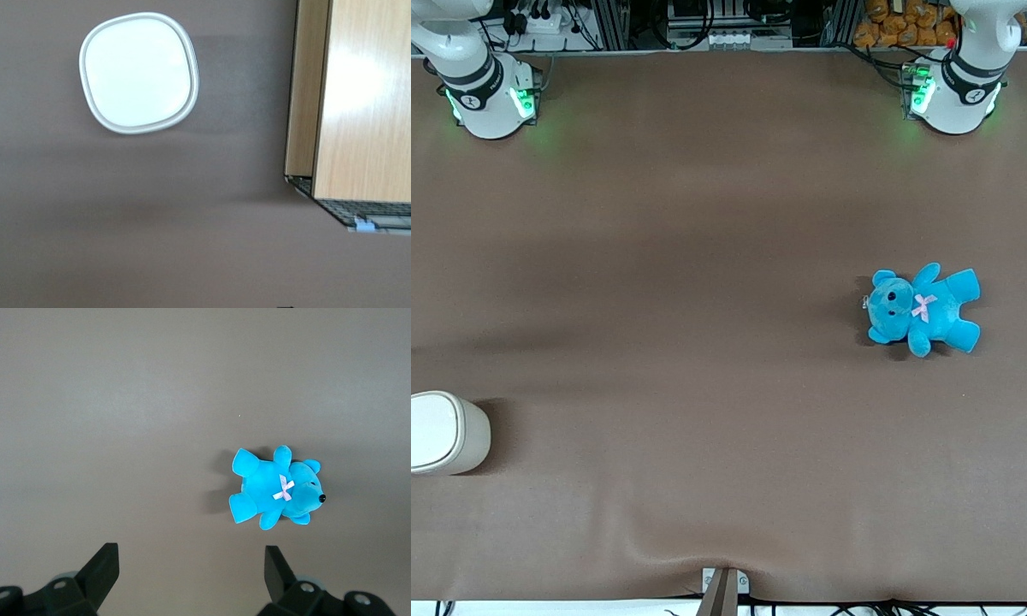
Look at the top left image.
[request] How much lateral travel brings the tool tip in line with the trash can at 138,72? (in millimetres)
[reply] 53 millimetres to the left.
[request] The trash can at 138,72 — depth? (in millimetres)
[reply] About 410 millimetres.
[request] how about the trash can at 138,72, up or down from the tool axis in the gripper cam?
[reply] Up.
